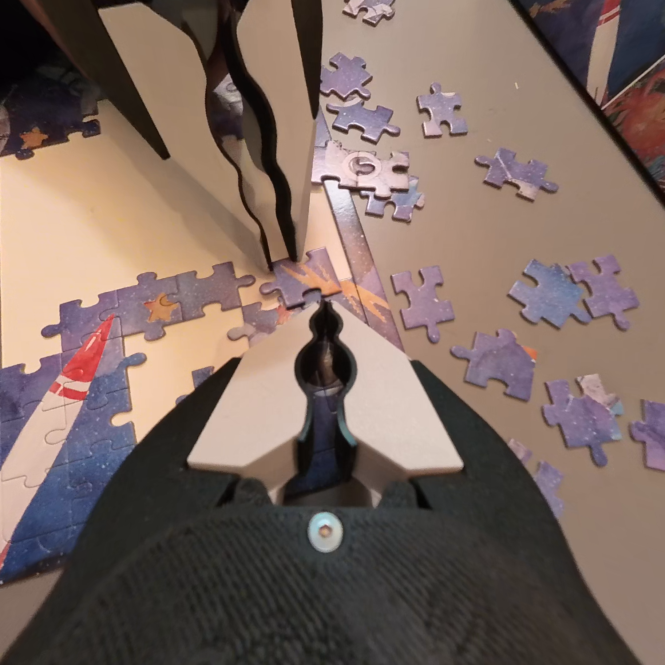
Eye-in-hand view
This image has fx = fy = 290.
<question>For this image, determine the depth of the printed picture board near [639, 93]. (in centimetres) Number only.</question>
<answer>17.1</answer>
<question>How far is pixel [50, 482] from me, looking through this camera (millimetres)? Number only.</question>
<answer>136</answer>
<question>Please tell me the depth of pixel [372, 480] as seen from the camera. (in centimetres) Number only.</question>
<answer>7.2</answer>
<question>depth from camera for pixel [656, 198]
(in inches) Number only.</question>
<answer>6.9</answer>
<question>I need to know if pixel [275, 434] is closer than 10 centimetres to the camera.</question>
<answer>yep</answer>
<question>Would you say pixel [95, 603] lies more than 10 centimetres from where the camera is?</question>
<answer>nope</answer>
